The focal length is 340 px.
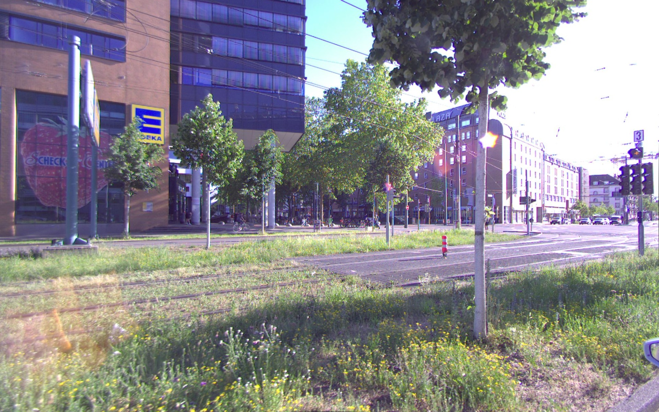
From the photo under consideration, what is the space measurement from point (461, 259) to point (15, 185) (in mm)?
30979

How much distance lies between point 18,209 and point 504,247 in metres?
33.5

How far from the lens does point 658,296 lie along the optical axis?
5064mm

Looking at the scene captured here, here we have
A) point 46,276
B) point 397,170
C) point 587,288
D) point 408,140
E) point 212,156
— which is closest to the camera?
point 587,288

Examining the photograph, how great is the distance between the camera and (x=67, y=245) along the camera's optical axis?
37.8 ft

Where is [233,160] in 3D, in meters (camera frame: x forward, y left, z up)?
(14.71, 4.28, 1.99)

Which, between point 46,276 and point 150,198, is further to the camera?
point 150,198

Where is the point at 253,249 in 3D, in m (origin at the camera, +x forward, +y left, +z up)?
(13.04, 3.04, -1.52)

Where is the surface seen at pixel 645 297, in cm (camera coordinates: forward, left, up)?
(537, -498, -135)

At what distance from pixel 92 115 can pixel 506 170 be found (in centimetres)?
8153

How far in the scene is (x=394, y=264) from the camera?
34.6ft

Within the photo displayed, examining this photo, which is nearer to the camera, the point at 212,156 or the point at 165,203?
the point at 212,156

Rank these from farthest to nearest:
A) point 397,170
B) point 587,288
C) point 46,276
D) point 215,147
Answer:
point 397,170 > point 215,147 > point 46,276 > point 587,288

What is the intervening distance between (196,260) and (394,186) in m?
13.2

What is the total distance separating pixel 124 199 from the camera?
28.1 meters

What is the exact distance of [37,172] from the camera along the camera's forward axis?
25538 millimetres

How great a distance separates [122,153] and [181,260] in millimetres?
14490

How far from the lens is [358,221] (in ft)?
141

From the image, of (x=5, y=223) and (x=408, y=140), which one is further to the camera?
(x=408, y=140)

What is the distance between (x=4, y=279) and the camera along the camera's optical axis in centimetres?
833

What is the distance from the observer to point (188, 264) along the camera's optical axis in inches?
410

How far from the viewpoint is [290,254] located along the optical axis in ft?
42.7

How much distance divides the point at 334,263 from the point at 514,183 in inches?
3198
